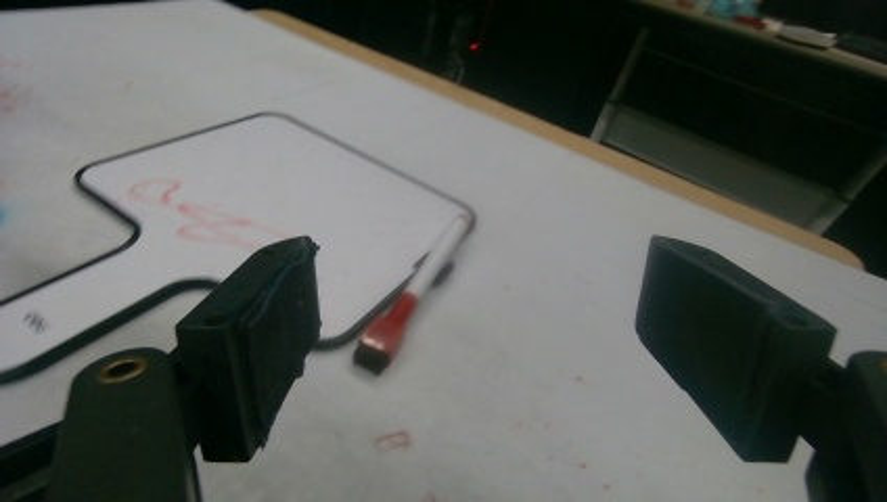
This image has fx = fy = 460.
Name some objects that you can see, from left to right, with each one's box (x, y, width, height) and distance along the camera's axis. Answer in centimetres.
1. small whiteboard: [0, 113, 473, 268], 26.5 cm
2. red whiteboard marker: [354, 215, 117, 159], 20.8 cm

